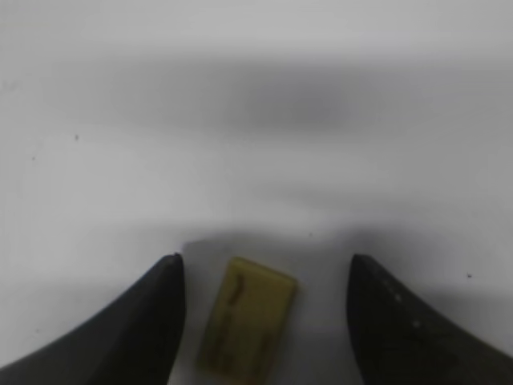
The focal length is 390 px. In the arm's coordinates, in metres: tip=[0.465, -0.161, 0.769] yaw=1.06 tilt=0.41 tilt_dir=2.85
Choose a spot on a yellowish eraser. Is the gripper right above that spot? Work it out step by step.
Yellowish eraser: pixel (247, 327)
Where the gripper would land: (264, 281)
Gap right in the image ≈ -0.005 m
Gap up in the image ≈ -0.013 m
Image right, in the arm's axes = (cos(yaw), sin(yaw)) = (cos(1.06), sin(1.06)) = (0.489, 0.872)
Image up, in the arm's axes = (-sin(yaw), cos(yaw)) = (-0.872, 0.489)
Move = gap right * image right + gap up * image up = -0.005 * (0.489, 0.872) + (-0.013) * (-0.872, 0.489) = (0.009, -0.011) m
New position = tip + move = (0.465, -0.161) + (0.009, -0.011) = (0.474, -0.172) m
Length of the move = sqrt(0.009^2 + (-0.011)^2) = 0.014 m
Lined up (within 0.02 m)? 0.014 < 0.02, so yes
